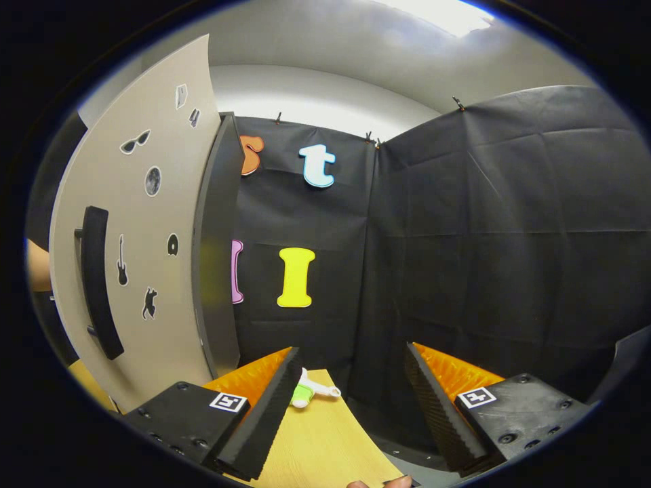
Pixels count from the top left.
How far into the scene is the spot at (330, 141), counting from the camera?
38.3 inches
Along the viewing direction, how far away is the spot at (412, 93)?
48.1 inches
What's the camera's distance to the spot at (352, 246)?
40.4 inches
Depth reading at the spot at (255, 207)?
34.2 inches
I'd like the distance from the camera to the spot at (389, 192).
37.2 inches
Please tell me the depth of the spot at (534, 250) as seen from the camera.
14.9 inches
